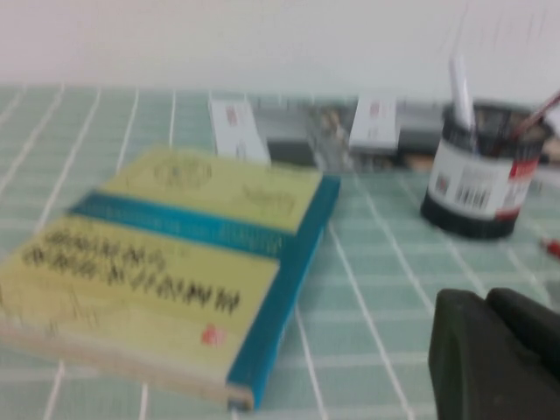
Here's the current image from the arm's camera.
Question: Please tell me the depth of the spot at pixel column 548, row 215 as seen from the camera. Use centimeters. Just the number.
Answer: 53

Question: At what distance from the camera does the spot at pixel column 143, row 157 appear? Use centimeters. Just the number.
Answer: 53

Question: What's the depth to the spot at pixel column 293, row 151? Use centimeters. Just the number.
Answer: 64

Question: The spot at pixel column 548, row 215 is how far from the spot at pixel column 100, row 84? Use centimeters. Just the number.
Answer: 64

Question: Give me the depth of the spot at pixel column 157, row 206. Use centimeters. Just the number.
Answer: 45

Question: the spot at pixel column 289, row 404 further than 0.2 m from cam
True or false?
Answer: True.

